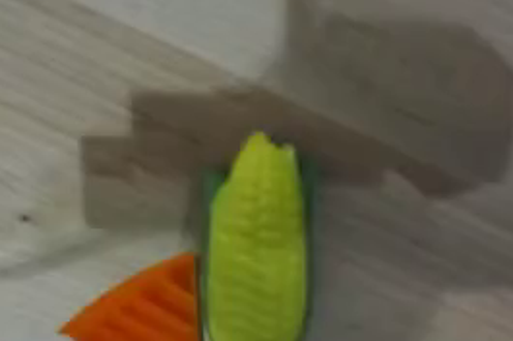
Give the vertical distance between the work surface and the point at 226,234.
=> 0.9 inches
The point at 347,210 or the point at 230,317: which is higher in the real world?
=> the point at 230,317
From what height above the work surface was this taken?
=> 8.3 inches
